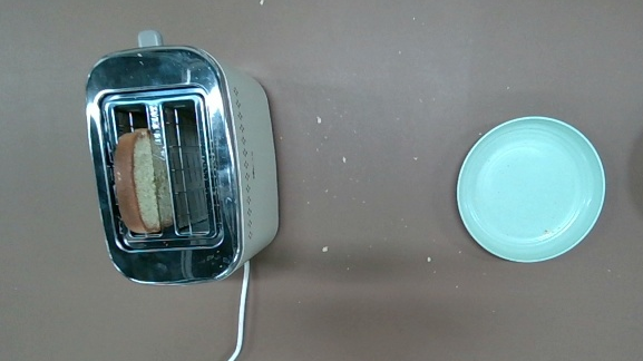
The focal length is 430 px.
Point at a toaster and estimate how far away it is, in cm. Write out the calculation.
Position in the image: (204, 111)
Opposite edges: (168, 45), (200, 281)
Apparent span = √((200 − 168)² + (281 − 45)²) = 238 px
Actual span ≈ 24.2 cm
Depth = focal length × actual span / apparent span = 430 × 24.2 / 238 = 43.7 cm
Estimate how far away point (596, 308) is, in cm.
62.1
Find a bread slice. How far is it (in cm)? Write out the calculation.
Position in the image: (139, 165)
Opposite edges: (133, 131), (149, 232)
Apparent span = √((149 − 133)² + (232 − 131)²) = 102 px
Actual span ≈ 10.0 cm
Depth = focal length × actual span / apparent span = 430 × 10.0 / 102 = 42.2 cm
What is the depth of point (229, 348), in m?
0.662
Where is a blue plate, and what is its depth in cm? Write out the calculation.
Position in the image: (531, 178)
Opposite edges: (457, 189), (604, 189)
Apparent span = 604 − 457 = 147 px
Actual span ≈ 19.8 cm
Depth = focal length × actual span / apparent span = 430 × 19.8 / 147 = 57.9 cm
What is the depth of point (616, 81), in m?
0.576
